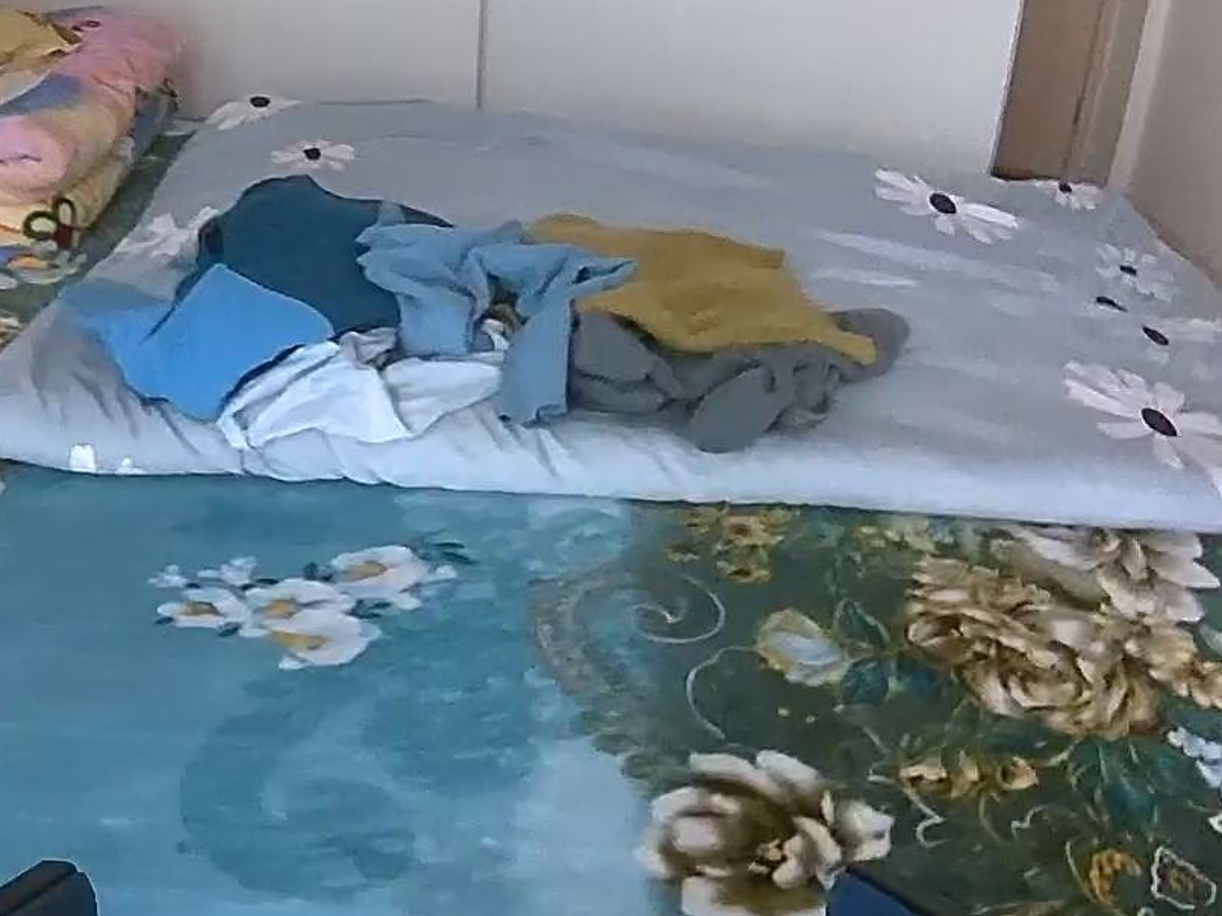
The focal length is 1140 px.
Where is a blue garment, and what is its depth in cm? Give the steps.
Pixel: (180, 350)
Edge pixels: (160, 398), (222, 265)
Apparent span = √((222 − 160)² + (398 − 265)²) = 147 px
Actual span ≈ 12.4 cm
Depth = focal length × actual span / apparent span = 1140 × 12.4 / 147 = 96.2 cm
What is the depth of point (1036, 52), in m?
3.167
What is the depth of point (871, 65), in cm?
190.8
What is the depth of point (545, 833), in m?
0.675
